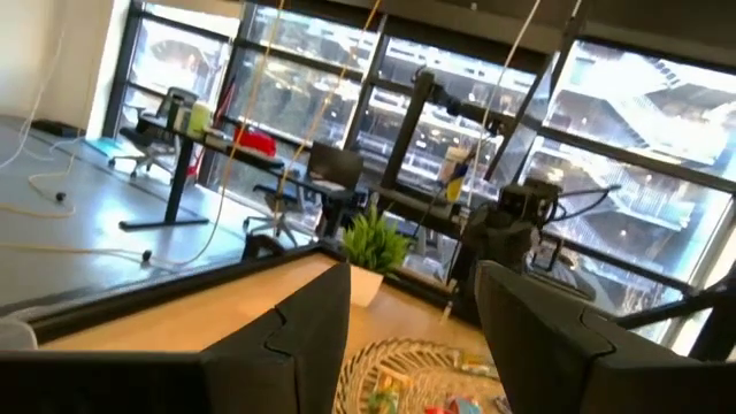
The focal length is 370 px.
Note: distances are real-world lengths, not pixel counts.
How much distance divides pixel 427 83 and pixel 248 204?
3.112m

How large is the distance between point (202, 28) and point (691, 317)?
16.029ft

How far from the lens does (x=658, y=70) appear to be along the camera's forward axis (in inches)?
123.25

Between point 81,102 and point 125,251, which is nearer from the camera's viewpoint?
point 125,251

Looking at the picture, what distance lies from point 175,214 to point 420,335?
3.035m

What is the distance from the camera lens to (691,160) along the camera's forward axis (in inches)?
122.66

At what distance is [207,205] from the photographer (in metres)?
3.805

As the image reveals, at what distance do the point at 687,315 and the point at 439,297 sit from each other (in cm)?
43.5

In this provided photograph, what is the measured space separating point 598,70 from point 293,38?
2999mm

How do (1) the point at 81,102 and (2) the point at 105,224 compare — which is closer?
(2) the point at 105,224

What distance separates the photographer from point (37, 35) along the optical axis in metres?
3.881

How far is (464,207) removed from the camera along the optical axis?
1225 millimetres

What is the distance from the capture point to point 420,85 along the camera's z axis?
1209 millimetres

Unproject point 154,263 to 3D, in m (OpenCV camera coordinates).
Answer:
(-1.377, 0.338, 2.350)

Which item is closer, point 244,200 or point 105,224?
point 105,224

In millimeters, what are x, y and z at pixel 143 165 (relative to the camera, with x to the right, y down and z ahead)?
(-2493, -500, 4037)

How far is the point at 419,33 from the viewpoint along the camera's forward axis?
12.016ft

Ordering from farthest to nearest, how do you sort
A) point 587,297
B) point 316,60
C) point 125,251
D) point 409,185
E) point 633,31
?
point 316,60
point 633,31
point 125,251
point 409,185
point 587,297

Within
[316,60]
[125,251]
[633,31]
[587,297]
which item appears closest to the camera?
[587,297]

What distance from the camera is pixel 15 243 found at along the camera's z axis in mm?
2054

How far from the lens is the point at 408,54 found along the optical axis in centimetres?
366.4

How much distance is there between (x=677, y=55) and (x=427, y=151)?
2185 millimetres

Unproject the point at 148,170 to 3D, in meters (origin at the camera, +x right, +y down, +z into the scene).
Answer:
(-2.425, -0.436, 4.031)
